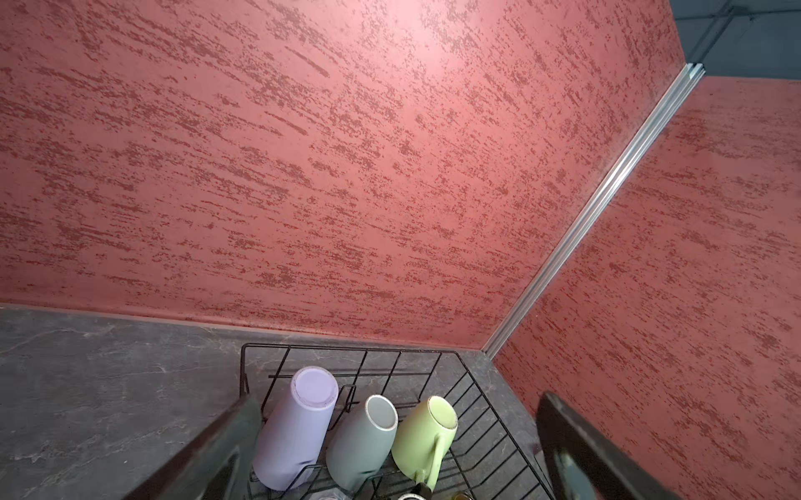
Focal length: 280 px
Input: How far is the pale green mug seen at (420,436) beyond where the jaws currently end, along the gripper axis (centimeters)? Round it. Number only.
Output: 20
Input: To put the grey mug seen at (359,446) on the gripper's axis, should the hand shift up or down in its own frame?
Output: down
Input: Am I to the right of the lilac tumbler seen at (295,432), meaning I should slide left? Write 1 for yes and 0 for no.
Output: 1
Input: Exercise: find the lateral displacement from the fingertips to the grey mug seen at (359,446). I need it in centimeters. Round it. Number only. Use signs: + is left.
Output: 5
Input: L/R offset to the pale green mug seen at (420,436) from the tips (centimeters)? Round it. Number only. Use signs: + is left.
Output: -4
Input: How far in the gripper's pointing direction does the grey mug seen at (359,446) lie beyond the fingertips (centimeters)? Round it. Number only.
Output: 16
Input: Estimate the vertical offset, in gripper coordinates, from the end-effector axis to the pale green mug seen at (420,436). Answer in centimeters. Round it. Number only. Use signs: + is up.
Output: -35
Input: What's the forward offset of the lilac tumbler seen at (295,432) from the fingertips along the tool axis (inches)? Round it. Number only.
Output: 5
